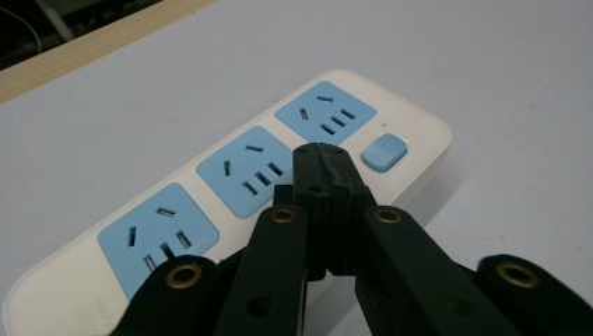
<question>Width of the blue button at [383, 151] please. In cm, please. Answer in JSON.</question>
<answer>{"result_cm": 1.2}</answer>
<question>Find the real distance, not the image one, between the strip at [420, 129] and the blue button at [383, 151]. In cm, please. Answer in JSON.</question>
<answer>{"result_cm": 2.1}</answer>
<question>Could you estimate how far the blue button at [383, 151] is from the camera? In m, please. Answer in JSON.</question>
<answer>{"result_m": 0.119}</answer>
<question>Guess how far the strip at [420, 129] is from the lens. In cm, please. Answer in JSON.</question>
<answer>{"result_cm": 12.6}</answer>
